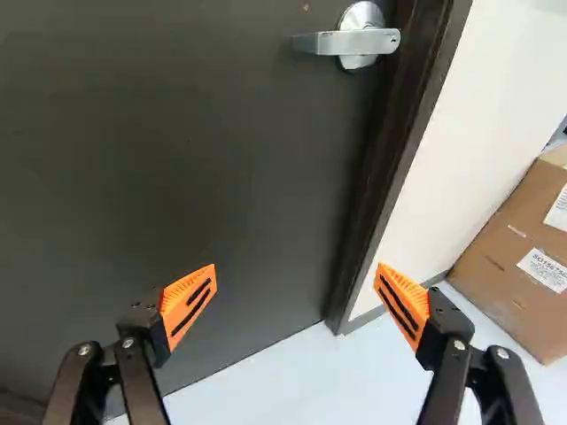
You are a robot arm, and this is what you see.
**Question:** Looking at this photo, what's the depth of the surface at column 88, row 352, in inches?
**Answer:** 4

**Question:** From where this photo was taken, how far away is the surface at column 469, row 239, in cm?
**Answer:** 96

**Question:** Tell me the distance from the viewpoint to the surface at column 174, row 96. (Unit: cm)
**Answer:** 28

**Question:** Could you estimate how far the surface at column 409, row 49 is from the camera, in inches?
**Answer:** 13

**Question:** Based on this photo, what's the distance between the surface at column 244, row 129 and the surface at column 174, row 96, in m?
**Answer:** 0.10

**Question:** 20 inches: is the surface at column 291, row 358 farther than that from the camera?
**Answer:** yes

